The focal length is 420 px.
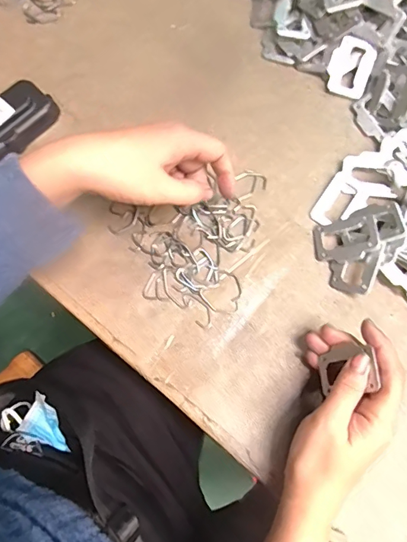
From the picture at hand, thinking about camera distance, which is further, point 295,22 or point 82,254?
point 295,22

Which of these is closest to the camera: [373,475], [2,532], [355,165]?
[2,532]

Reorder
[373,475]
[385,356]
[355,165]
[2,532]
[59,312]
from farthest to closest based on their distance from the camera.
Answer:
[59,312] > [355,165] > [373,475] > [385,356] > [2,532]

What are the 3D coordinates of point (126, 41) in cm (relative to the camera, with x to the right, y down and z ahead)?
(-7.9, -23.6, 43.6)

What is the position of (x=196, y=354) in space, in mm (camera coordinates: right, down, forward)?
(-6, 72, 364)

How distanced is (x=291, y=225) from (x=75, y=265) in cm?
19.9

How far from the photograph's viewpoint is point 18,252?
11.50 inches

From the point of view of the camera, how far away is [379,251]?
0.36 metres

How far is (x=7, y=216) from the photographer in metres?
0.27

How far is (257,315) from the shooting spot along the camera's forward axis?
373 mm

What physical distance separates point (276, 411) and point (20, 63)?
40.9 centimetres

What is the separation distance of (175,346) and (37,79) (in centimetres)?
29.5

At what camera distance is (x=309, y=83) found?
1.405ft

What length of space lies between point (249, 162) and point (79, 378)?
271 millimetres

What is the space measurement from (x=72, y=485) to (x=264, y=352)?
19.1 centimetres

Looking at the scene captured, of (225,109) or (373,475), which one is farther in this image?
(225,109)

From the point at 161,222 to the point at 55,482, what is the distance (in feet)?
0.78

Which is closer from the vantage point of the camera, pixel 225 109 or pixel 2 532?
pixel 2 532

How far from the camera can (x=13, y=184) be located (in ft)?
0.88

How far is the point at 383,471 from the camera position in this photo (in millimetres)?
343

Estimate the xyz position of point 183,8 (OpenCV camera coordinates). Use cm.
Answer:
(-2.1, -27.5, 44.4)

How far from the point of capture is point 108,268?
1.241 feet

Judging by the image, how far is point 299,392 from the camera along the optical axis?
35.7cm
